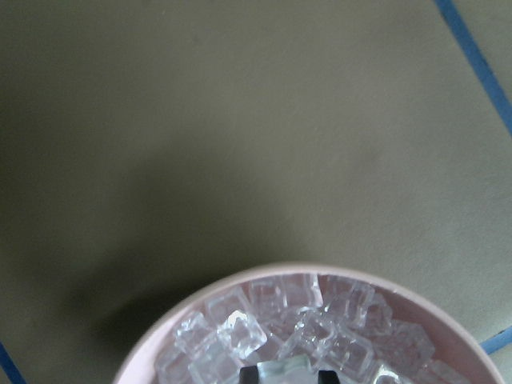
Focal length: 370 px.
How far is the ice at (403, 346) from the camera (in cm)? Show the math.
True size ≈ 2.7 cm
Endpoints: (388, 362), (422, 328)
Size in pixels = √((422 - 388)² + (362 - 328)²) = 48 px
Depth = focal length × true size / size in pixels = 370 × 2.7 / 48 = 20.8 cm
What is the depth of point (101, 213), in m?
0.269
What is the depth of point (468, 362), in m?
0.180
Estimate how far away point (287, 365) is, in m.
0.165
